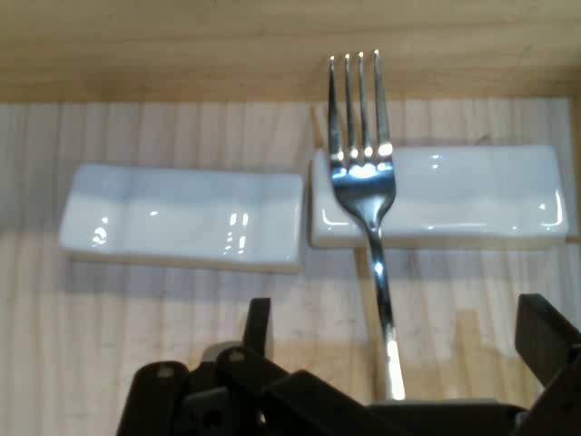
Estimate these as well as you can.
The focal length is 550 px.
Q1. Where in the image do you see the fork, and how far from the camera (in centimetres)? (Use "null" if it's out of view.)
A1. (364, 173), 23.3 centimeters

